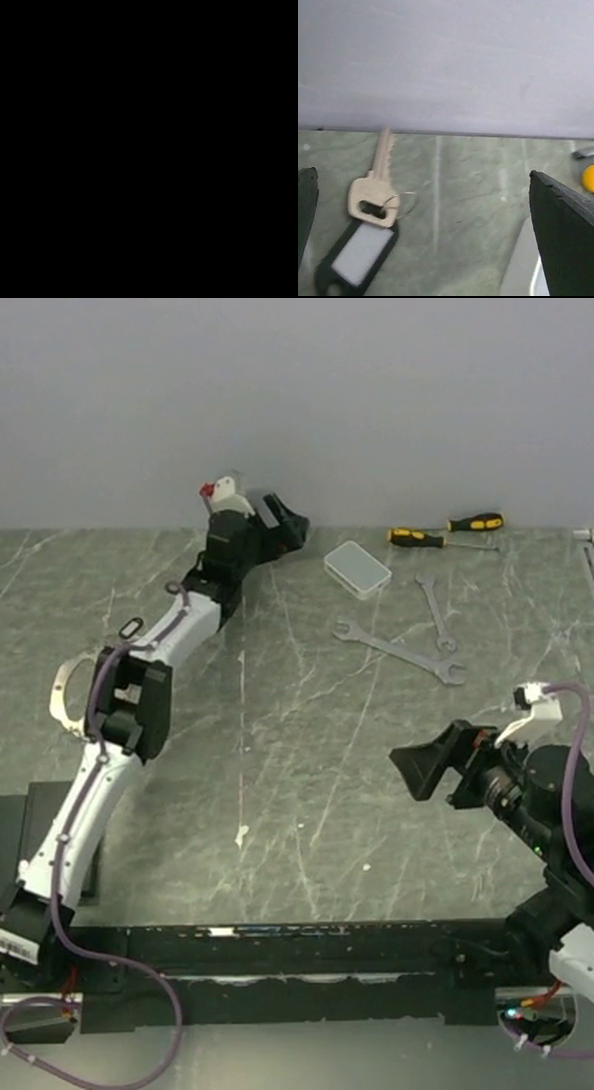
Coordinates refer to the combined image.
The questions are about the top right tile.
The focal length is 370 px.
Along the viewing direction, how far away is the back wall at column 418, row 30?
4.9 inches

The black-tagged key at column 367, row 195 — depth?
6.7 inches

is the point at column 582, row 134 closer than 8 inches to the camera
No

